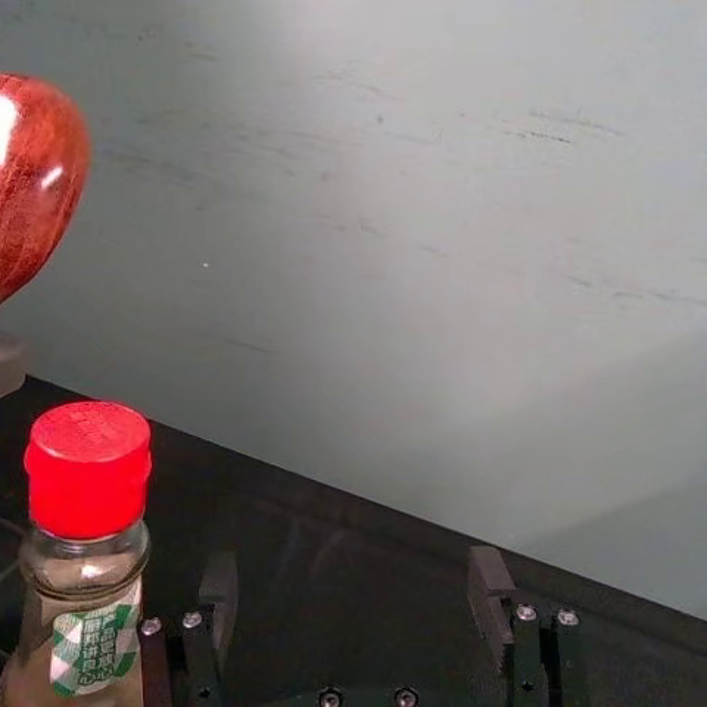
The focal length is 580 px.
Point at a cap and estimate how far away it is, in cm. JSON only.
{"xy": [89, 463], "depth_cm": 13.5}
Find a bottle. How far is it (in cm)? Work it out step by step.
Pixel: (86, 548)
Opposite edges: (20, 552), (148, 557)
Apparent span = √((148 − 20)² + (557 − 552)²) = 128 px
Physical span ≈ 3.3 cm
Distance = focal length × physical span ÷ apparent span = 580 × 3.3 ÷ 128 = 15.0 cm
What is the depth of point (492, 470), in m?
0.702
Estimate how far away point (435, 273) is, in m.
0.641
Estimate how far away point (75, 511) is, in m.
0.140
